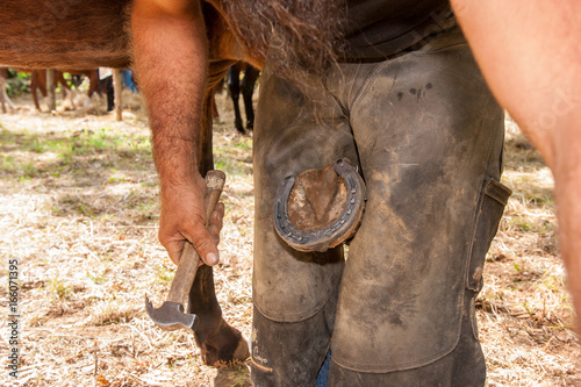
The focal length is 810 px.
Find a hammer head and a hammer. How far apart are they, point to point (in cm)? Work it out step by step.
Hammer head: pixel (171, 316), depth ≈ 123.5 cm
Hammer: pixel (186, 270), depth ≈ 131.2 cm
Difference across the image ≈ 6.5 cm
Depth difference = 131.2 - 123.5 = 7.7 cm
Distance = sqrt(difference across the image^2 + depth difference^2) = sqrt(6.5^2 + 7.7^2) = 10.1 cm
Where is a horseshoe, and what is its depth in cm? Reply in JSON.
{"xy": [331, 229], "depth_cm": 120.3}
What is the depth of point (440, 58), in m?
1.17
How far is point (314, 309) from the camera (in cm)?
131.0
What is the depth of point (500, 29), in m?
0.81
